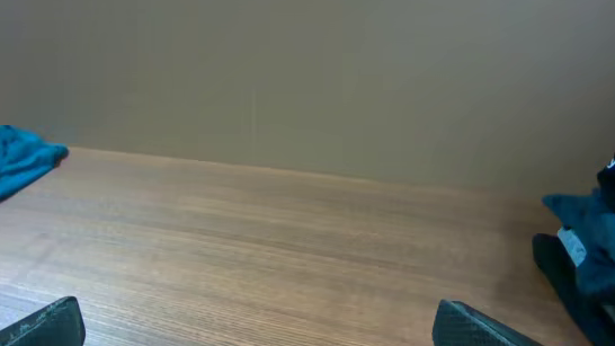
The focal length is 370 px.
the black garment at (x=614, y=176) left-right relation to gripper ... right
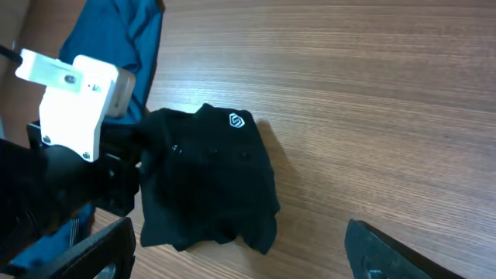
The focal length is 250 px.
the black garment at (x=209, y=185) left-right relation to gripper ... left
